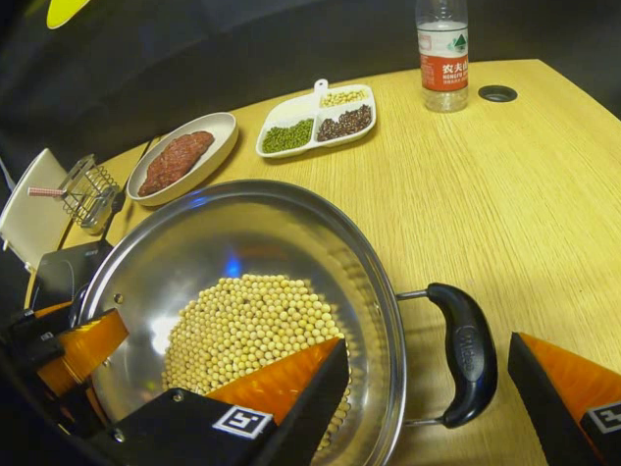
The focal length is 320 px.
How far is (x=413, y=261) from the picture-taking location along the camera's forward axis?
9.04 inches

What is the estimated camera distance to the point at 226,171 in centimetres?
42.3

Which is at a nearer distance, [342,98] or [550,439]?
[550,439]

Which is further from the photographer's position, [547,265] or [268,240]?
[268,240]

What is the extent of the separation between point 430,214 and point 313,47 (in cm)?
40.1

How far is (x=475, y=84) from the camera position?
37.1 centimetres

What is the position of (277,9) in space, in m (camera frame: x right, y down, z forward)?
(-0.096, -0.395, 0.396)

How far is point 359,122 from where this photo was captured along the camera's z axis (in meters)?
0.360

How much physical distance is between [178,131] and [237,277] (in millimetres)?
397

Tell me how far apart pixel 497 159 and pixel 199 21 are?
54.2cm

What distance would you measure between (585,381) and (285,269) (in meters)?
0.211

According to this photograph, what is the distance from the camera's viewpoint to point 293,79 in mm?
508

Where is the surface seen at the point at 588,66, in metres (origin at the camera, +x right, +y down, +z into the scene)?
(0.474, -0.360, 0.333)

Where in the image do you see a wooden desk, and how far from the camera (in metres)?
[578,207], 0.195 metres

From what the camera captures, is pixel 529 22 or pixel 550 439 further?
pixel 529 22

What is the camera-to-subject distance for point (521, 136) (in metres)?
0.272

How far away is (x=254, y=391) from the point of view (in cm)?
10.6

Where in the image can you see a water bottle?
(442, 39)

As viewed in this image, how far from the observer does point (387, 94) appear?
42.3 centimetres
